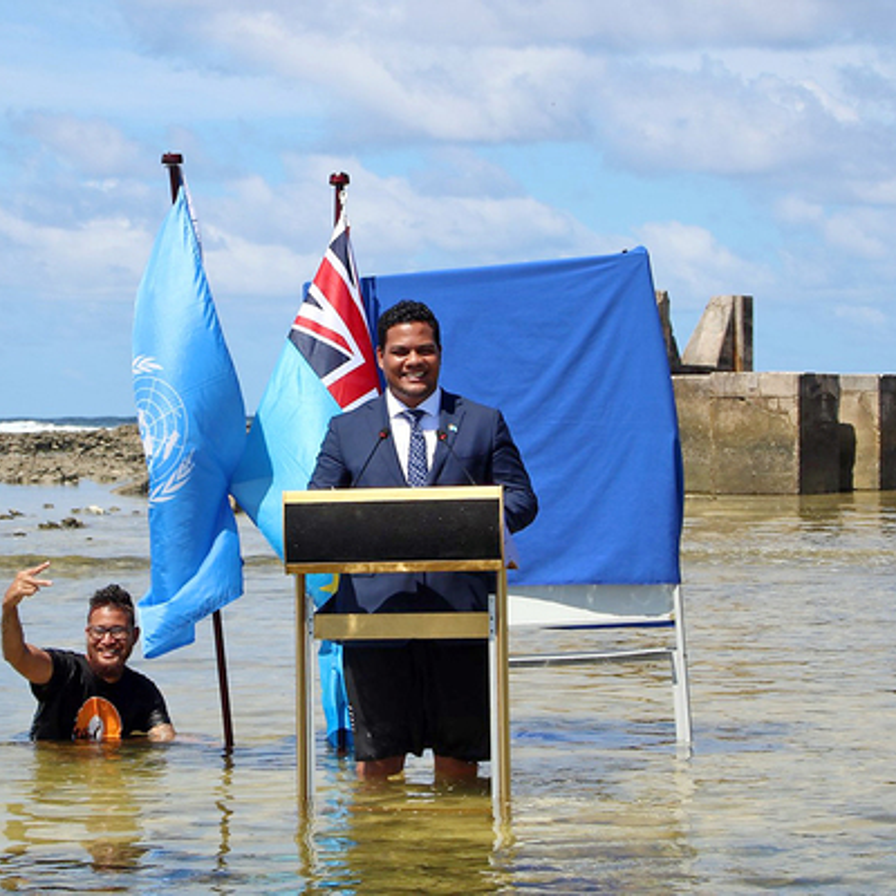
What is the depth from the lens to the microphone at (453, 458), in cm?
581.6
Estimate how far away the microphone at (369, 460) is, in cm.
582.4
